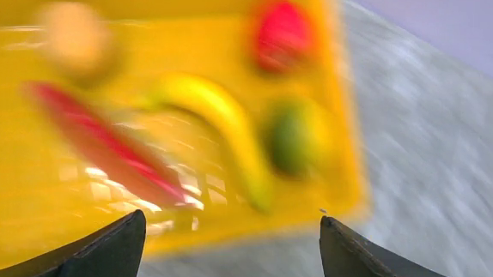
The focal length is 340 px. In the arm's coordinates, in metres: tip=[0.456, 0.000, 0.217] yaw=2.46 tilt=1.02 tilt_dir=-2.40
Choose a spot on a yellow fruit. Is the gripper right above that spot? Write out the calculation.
Yellow fruit: at (193, 94)
Going straight down, the gripper lands at: (194, 222)
Offset right in the picture ≈ -0.008 m
Offset up in the picture ≈ 0.119 m
Picture right, in the arm's axes = (cos(yaw), sin(yaw)) = (cos(2.46), sin(2.46)) = (-0.777, 0.630)
Picture up, in the arm's axes = (-sin(yaw), cos(yaw)) = (-0.630, -0.777)
Move = offset right × picture right + offset up × picture up = -0.008 × (-0.777, 0.630) + 0.119 × (-0.630, -0.777) = (-0.069, -0.098) m
Goal = tip + move = (0.456, 0.000) + (-0.069, -0.098) = (0.387, -0.098) m
Distance to move = √((-0.069)² + (-0.098)²) = 0.120 m
Lined up (within 0.02 m)? 0.120 ≥ 0.02, so no
